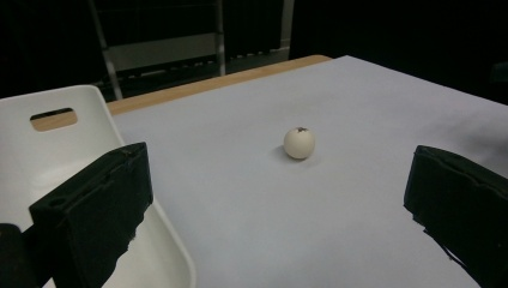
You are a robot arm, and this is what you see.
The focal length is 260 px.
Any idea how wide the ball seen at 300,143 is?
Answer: 3.8 centimetres
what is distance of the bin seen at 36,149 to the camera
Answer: 27.9 centimetres
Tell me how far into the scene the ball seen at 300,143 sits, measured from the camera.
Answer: 31.8 centimetres
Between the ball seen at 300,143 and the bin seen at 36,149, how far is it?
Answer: 29.4 centimetres
